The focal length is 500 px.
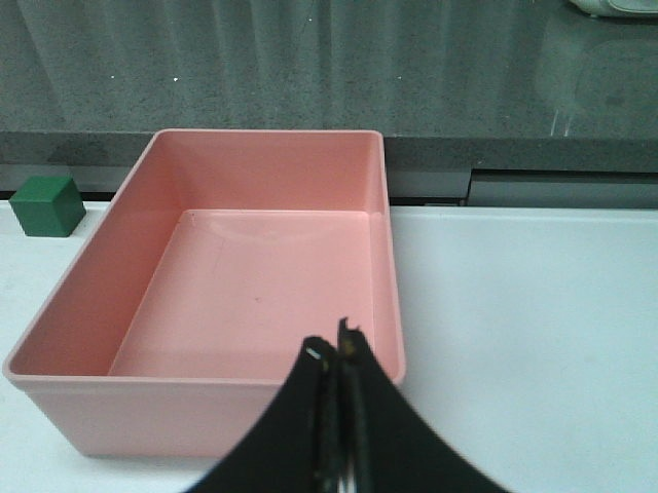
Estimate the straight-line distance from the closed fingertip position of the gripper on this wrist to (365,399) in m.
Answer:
0.032

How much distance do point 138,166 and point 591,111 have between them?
1.644 ft

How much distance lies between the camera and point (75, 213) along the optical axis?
0.579m

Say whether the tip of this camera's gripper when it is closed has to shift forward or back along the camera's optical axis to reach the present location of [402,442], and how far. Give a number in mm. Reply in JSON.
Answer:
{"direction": "back", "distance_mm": 44}

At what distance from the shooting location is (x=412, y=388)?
41.0cm

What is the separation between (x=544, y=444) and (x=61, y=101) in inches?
24.68

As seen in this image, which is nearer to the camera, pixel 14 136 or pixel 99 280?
pixel 99 280

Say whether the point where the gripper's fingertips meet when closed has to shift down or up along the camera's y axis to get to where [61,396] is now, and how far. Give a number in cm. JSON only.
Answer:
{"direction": "down", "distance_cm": 6.7}

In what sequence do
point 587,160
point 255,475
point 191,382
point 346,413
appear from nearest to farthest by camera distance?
1. point 255,475
2. point 346,413
3. point 191,382
4. point 587,160

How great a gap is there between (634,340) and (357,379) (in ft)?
1.469

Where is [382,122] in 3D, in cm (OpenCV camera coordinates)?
(6.5, -12.7, 57.5)

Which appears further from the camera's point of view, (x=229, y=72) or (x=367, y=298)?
(x=229, y=72)

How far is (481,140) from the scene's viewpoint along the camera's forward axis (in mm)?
544

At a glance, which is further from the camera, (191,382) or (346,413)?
(191,382)

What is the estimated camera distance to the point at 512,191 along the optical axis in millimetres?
598

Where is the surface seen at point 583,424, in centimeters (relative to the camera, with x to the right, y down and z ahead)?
(19.4, 14.3, 38.5)

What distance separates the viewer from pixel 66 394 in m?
0.308

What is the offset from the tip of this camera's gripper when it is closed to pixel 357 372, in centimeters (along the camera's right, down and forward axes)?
(0.3, -0.7, -2.3)

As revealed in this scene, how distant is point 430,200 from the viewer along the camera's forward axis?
2.025ft

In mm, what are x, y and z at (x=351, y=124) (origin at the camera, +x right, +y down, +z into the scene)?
(29, -124, 571)

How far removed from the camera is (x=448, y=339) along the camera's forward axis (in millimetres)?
448

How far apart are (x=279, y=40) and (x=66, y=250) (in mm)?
450

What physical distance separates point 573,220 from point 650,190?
9.7 centimetres

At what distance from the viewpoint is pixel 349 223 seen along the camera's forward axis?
0.577m

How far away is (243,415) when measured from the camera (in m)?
0.318

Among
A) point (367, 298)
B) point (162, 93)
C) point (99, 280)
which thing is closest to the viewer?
point (99, 280)

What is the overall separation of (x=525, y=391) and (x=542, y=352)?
1.82 inches
